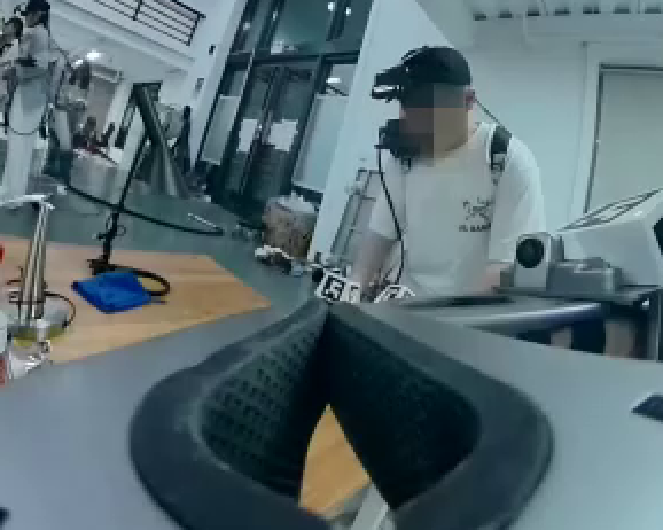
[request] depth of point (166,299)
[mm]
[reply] It's roughly 913 millimeters from the lens.
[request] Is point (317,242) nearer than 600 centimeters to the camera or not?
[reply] yes
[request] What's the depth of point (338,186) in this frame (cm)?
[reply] The depth is 343.9 centimeters.
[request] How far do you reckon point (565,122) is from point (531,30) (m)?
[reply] Best guess: 0.815 meters.
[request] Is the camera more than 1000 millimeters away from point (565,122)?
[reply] yes
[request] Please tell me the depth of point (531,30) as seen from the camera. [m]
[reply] The depth is 2.111 meters.
